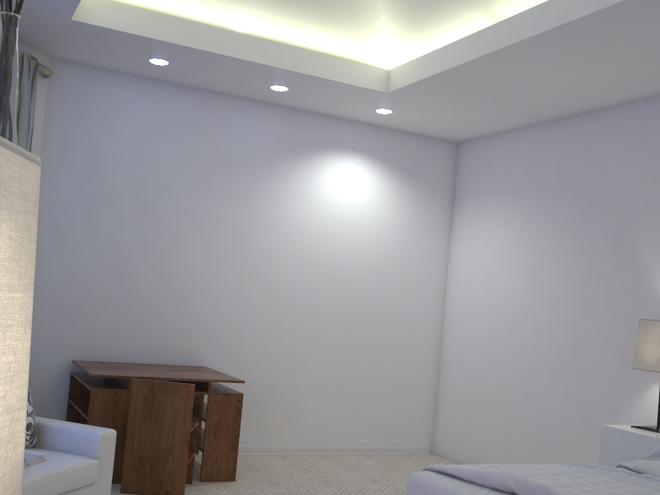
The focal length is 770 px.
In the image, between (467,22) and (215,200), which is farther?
(215,200)

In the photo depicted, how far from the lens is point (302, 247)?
222 inches

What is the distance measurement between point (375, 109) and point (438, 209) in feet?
3.71

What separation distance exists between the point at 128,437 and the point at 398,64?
2.91m

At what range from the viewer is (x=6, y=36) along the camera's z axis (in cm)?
108

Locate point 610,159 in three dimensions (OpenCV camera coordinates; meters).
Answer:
(1.74, -0.55, 4.85)

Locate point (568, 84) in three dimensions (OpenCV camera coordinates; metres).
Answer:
(1.38, -0.94, 4.53)

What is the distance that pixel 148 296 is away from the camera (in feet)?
16.7

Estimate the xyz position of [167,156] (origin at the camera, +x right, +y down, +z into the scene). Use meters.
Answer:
(-1.10, -0.61, 5.18)

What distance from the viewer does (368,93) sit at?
16.6ft

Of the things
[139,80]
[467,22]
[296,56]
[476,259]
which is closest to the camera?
[467,22]

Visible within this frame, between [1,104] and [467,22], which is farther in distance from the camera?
[467,22]

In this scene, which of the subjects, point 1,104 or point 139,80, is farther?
point 139,80

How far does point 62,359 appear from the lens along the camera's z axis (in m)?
4.84

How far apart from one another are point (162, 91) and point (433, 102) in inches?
71.7

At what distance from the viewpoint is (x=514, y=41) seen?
3.93 m

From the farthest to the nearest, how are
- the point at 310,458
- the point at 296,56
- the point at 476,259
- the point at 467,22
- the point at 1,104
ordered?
the point at 476,259, the point at 310,458, the point at 296,56, the point at 467,22, the point at 1,104

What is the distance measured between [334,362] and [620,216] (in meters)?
2.25

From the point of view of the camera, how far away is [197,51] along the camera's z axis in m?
4.49

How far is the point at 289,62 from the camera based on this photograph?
185 inches

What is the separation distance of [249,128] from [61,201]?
1.40 m

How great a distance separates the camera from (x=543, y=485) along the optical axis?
250cm

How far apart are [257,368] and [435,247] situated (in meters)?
1.76
